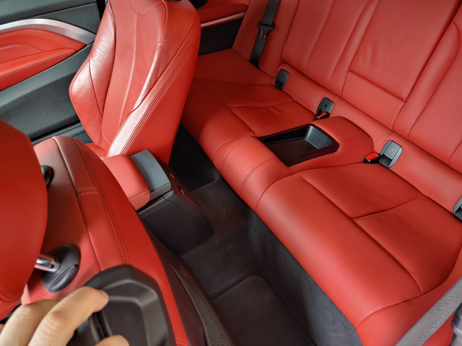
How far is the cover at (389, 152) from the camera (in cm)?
115.8
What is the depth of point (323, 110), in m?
1.335
